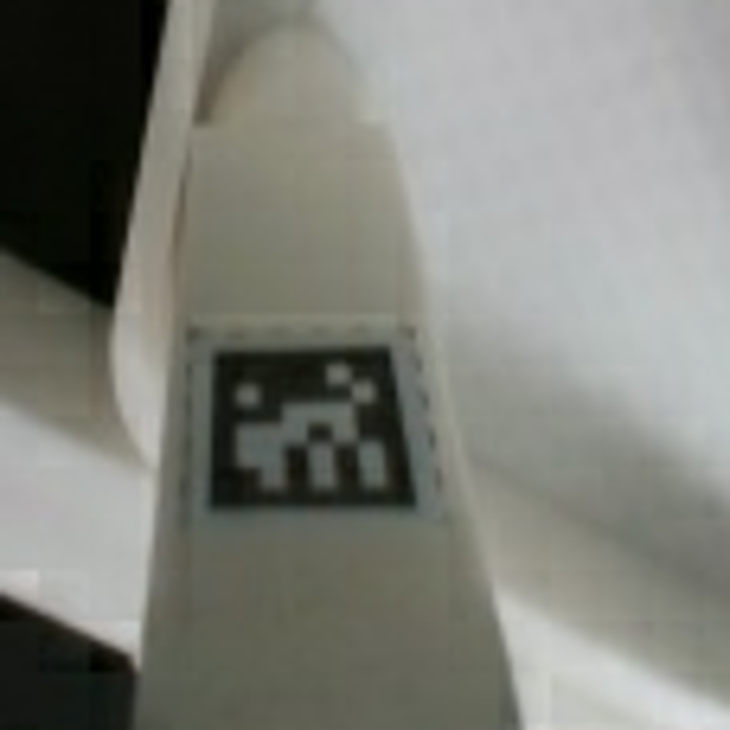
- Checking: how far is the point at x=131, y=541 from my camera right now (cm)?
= 16.9
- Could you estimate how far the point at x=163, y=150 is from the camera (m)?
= 0.152
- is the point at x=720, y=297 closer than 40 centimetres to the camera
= Yes
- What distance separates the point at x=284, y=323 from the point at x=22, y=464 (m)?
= 0.079
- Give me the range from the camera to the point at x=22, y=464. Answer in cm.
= 16.4
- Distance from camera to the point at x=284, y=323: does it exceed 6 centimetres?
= Yes
